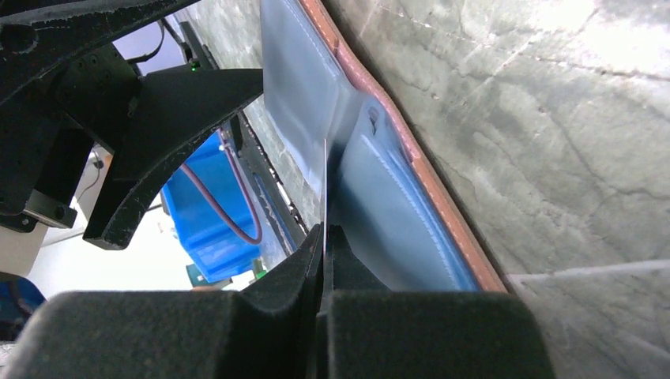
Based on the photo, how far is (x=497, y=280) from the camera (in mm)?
84

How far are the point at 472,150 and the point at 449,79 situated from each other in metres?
0.017

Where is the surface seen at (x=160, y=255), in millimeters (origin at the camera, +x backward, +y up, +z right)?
(-2528, -501, -1339)

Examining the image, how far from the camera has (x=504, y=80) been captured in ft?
0.213

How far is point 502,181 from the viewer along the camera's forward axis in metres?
0.074

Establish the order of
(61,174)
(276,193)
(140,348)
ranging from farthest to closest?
(276,193) > (61,174) > (140,348)

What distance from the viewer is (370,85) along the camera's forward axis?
0.100m

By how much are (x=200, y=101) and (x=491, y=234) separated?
16.4cm

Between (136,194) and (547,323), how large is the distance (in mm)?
177

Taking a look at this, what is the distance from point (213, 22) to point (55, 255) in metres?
2.897

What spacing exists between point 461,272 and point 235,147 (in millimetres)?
341

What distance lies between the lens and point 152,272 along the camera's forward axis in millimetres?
2480

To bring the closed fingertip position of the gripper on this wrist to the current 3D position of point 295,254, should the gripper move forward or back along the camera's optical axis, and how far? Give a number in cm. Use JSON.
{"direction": "back", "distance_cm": 4.4}

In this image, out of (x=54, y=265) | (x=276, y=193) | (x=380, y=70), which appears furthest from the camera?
(x=54, y=265)

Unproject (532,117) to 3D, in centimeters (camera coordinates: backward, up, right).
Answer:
(-6.3, 1.3, 3.5)

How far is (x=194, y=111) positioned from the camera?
0.600 feet

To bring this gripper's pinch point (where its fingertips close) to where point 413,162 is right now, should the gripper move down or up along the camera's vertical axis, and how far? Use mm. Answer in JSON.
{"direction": "up", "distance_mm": 26}

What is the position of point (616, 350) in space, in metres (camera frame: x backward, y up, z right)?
(-0.064, -0.031, 0.052)

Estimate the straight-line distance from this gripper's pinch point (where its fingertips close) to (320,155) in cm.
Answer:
3.3

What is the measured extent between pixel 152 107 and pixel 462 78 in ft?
0.563

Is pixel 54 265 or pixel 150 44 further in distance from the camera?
pixel 54 265

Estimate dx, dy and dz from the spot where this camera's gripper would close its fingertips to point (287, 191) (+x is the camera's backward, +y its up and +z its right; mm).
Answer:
(-128, 16, -38)

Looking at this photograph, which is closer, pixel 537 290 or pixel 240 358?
pixel 240 358

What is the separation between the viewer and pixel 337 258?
0.333 ft

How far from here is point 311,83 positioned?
12.9cm

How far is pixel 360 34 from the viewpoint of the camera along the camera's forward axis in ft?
0.337

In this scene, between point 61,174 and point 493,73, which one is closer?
point 493,73
